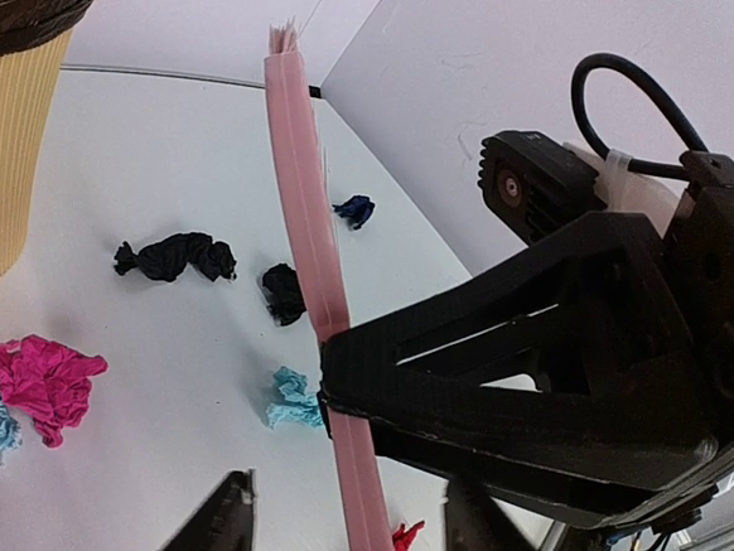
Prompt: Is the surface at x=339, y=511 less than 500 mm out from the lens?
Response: yep

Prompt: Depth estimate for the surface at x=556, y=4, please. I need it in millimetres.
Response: about 485 mm

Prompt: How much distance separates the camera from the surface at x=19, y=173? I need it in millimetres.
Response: about 182 mm

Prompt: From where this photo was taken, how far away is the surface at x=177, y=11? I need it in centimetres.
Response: about 46.0 cm

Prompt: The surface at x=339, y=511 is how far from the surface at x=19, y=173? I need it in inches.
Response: about 11.7 in

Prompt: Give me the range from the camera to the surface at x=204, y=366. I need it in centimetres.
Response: about 28.3 cm

